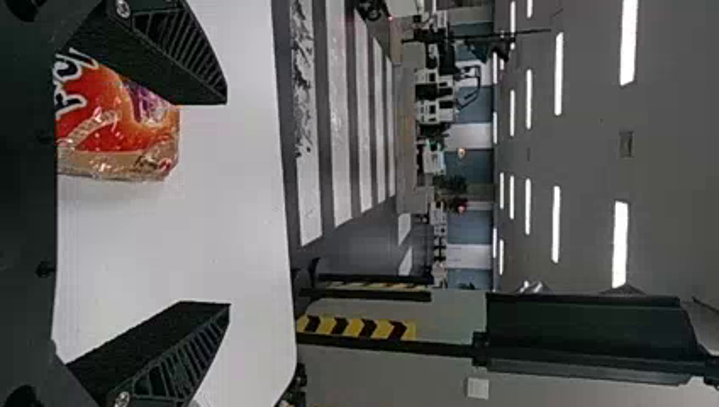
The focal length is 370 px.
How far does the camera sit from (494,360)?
142.5cm

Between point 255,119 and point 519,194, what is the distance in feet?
30.941

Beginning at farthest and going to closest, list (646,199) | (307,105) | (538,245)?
1. (538,245)
2. (646,199)
3. (307,105)

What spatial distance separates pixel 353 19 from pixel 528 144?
18.951ft

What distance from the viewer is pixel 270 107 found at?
602 mm

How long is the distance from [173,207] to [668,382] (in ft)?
5.896

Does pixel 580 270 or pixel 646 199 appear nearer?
pixel 646 199

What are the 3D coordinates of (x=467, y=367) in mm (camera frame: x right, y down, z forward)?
(618, 1003, 2224)

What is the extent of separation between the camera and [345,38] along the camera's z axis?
3.615 metres

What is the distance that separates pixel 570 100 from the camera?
530.9 cm

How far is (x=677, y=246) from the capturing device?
2.789 m

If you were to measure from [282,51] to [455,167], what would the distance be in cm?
1134.1

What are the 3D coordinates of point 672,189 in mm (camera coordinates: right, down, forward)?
(2404, -101, 2858)

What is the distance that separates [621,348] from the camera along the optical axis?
1384 mm

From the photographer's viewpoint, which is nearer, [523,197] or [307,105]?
[307,105]

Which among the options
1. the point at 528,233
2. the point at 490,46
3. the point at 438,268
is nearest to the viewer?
the point at 490,46

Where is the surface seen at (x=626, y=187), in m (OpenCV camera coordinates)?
(2.566, -0.143, 3.589)

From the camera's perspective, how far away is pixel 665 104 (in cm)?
294.3

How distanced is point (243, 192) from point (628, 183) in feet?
13.431

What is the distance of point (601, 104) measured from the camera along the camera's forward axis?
4.212 metres

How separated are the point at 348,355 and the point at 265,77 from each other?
2177 mm

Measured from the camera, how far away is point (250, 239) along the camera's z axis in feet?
1.780

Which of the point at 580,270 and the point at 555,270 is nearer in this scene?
the point at 580,270
